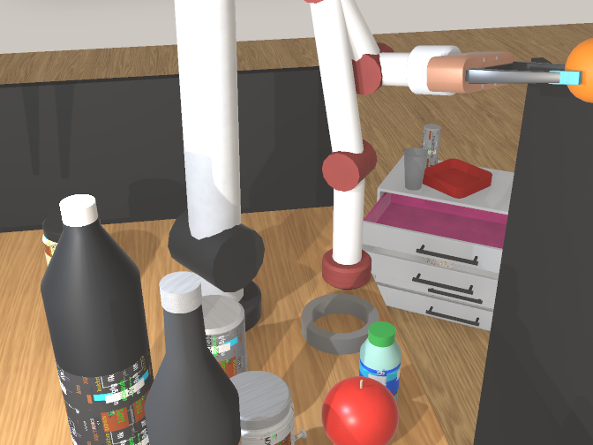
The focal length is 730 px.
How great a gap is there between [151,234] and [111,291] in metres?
0.57

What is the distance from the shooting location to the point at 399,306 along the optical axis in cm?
234.5

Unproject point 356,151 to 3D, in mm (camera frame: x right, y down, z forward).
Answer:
(80, -94, 971)

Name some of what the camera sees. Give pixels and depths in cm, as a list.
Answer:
- bottle (97,330): 63.8 cm
- jar (265,409): 67.6 cm

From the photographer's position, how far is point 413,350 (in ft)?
7.16

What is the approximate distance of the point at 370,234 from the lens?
80.35 inches

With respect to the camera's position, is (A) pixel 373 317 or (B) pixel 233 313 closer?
(B) pixel 233 313

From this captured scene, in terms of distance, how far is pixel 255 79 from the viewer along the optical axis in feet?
4.06

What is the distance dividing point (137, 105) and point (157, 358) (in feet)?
1.59

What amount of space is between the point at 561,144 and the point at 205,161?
1.957 ft

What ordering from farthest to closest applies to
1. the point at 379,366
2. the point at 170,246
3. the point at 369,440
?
the point at 170,246, the point at 379,366, the point at 369,440

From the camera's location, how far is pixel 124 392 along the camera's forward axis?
0.68 meters

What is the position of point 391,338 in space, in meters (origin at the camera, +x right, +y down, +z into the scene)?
(0.104, 0.128, 0.807)

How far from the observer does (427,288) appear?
226.9 centimetres

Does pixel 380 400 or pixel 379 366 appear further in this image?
pixel 379 366

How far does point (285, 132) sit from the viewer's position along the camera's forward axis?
129.1cm

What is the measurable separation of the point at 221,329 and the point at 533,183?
0.69 metres

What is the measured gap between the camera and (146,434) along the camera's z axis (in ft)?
2.38
